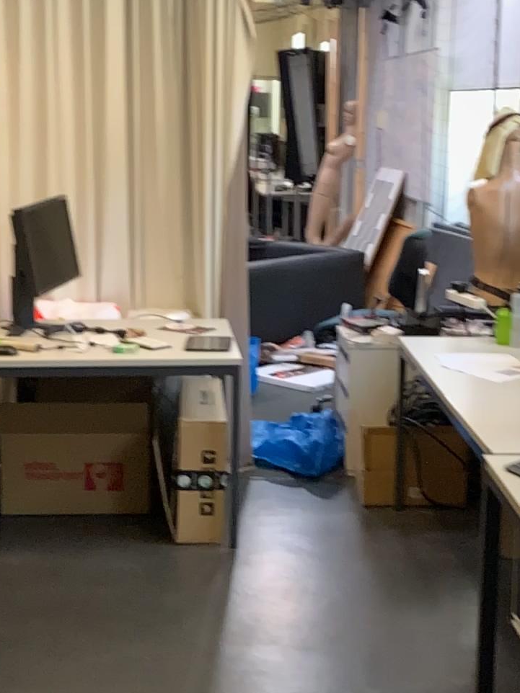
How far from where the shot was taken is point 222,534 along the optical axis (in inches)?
177

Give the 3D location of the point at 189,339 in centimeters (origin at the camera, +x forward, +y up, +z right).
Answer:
(484, 3, -29)

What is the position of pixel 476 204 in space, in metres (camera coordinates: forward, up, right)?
(4.84, 0.60, 0.92)

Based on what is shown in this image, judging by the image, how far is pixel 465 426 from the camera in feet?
11.4

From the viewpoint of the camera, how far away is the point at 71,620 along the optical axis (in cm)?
376

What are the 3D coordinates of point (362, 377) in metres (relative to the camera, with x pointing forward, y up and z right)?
(4.82, -0.13, 0.43)

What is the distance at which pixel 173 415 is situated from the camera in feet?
15.1

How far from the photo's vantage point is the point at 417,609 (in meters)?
3.87

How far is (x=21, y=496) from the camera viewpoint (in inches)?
182

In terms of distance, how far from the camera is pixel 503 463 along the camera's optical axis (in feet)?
9.69

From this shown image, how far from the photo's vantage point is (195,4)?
16.0ft

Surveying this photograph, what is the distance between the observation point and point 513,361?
14.0 feet
